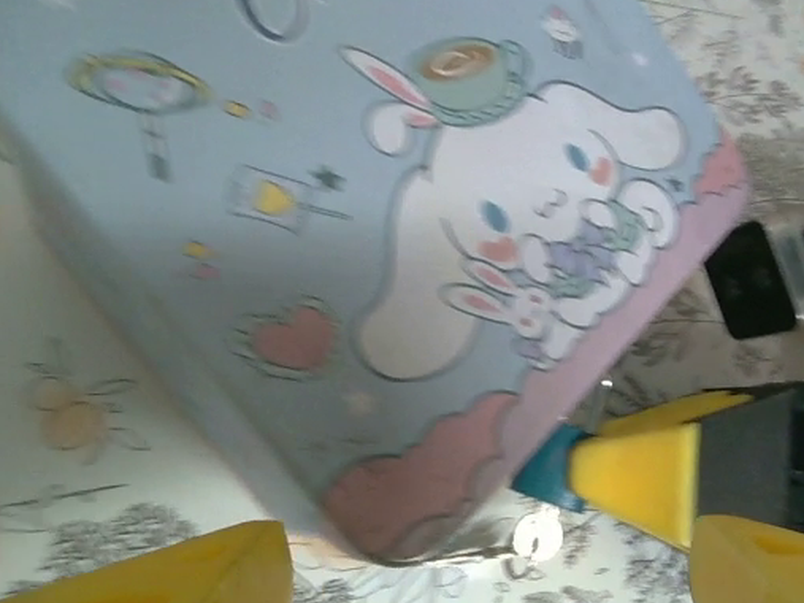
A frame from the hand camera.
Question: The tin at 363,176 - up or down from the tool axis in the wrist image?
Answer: up

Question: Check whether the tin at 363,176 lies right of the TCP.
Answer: no

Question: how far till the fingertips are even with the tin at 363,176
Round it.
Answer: 6 centimetres

